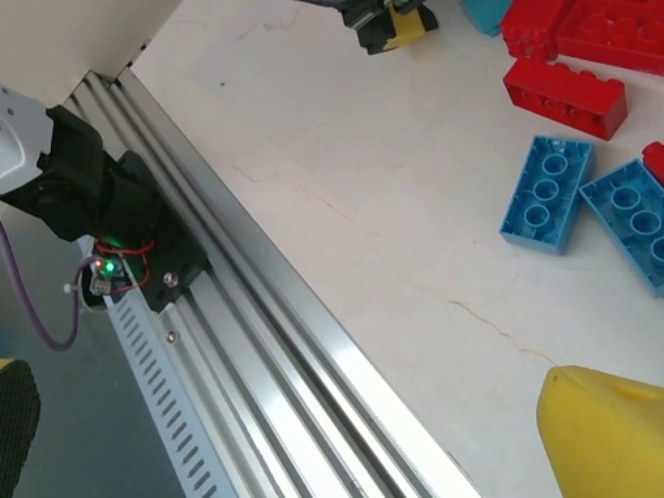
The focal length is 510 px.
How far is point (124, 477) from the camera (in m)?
0.419
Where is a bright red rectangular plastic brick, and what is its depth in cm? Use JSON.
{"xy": [629, 34], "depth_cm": 29.1}
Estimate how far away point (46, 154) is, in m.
0.385
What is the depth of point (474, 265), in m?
0.318
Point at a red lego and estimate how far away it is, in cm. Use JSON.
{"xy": [588, 104], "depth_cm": 28.3}
